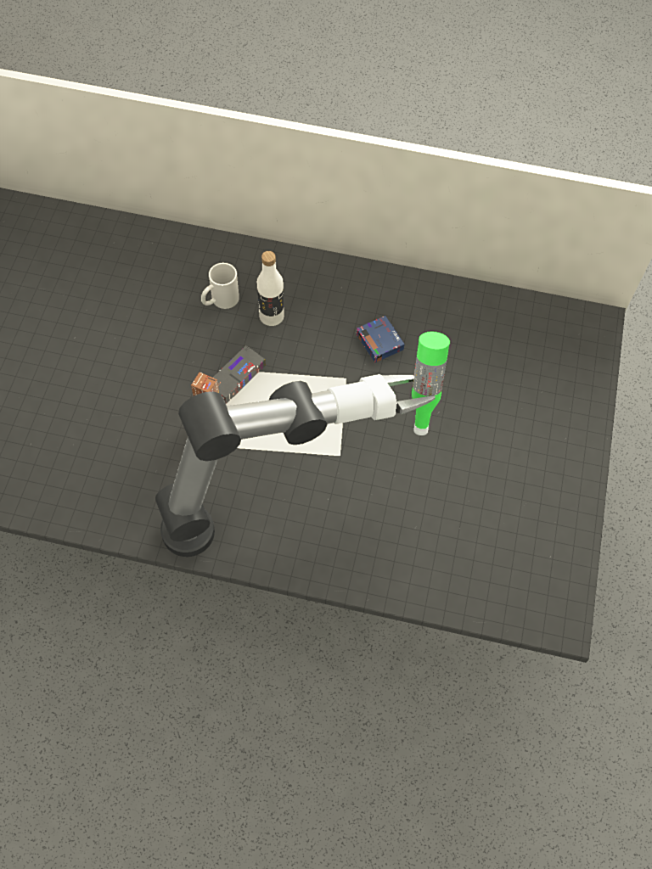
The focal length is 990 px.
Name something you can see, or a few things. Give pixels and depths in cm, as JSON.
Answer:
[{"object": "mug", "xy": [222, 286], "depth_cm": 234.5}]

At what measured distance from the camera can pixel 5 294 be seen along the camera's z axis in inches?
95.79

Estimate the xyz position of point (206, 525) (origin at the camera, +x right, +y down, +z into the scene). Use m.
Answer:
(-0.245, 0.187, 2.038)

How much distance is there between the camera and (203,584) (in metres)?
2.755

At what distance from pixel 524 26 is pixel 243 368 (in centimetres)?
228.7

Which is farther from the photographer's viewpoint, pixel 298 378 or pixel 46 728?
pixel 46 728

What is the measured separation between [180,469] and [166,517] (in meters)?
0.162

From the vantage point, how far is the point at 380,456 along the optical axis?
7.364ft

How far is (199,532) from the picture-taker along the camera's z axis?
80.75 inches

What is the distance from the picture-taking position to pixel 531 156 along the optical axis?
11.535 feet

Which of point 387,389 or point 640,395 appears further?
point 640,395

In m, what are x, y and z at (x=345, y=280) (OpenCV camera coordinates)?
(0.050, -0.384, 2.472)

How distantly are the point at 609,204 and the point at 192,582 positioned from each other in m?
1.470

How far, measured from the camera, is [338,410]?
6.336 feet

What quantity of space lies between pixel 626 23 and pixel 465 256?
78.22 inches

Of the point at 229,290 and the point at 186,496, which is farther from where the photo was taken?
the point at 229,290

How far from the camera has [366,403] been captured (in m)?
1.948

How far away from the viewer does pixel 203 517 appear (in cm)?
200.9
